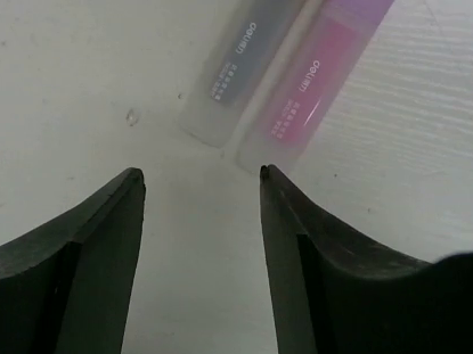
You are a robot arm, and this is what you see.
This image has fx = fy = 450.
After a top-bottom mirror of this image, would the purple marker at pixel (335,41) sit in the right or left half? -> right
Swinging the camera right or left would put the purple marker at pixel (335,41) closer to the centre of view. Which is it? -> right
